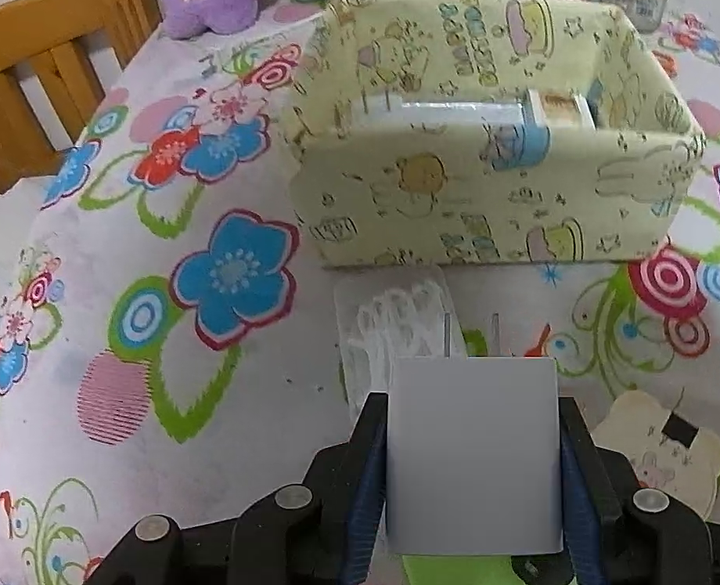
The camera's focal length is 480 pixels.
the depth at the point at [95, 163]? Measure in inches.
14.8 inches
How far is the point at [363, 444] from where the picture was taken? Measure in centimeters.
9.8 centimeters
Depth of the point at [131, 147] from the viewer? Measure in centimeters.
37.8 centimeters
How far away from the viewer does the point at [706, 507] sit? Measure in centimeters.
16.3 centimeters
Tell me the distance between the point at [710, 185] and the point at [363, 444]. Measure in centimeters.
32.7 centimeters
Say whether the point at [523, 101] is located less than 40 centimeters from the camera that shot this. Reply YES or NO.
YES
